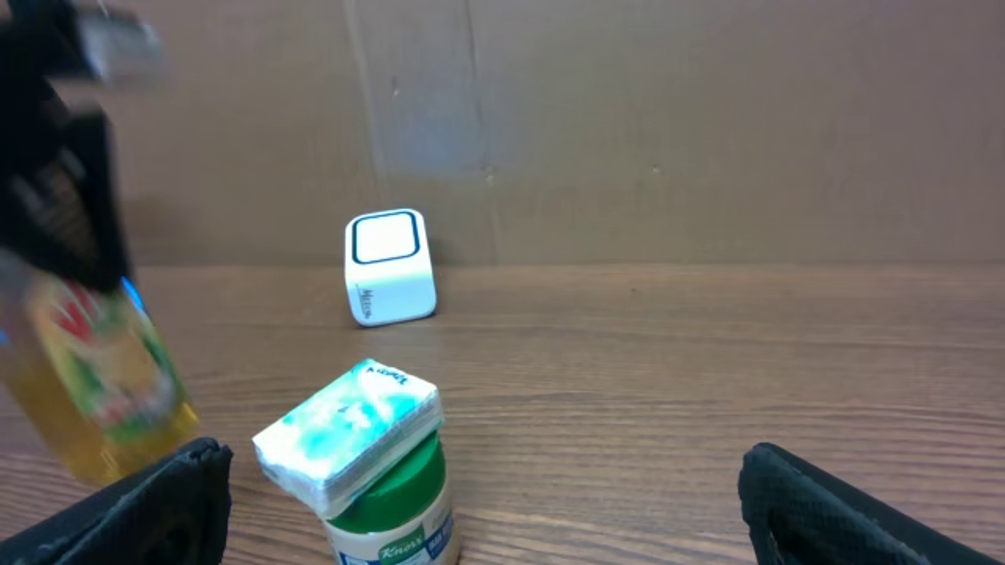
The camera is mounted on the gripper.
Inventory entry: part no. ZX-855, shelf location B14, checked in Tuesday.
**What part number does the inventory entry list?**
ZX-855

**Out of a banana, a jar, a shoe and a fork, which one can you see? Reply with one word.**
Jar

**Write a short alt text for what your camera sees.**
Several small items and a blurry bottle of yellowish liquid sit around a wood-grain tabletop in front of a plain brown backdrop.

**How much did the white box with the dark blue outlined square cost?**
Can't tell its price from the photo.

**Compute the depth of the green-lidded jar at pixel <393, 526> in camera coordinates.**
23.3 cm or so.

